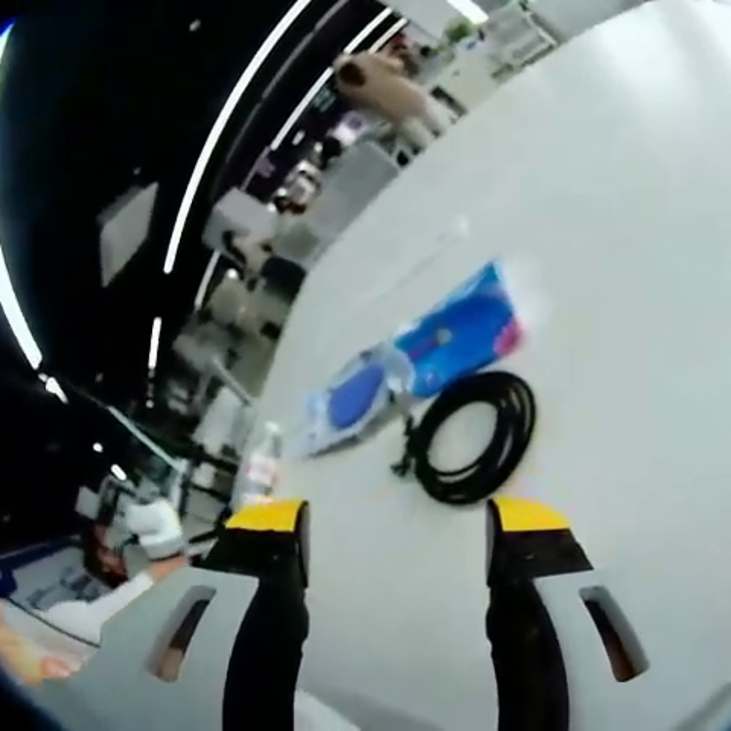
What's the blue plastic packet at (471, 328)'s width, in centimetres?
approximately 7 centimeters

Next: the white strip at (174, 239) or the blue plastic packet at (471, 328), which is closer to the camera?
the blue plastic packet

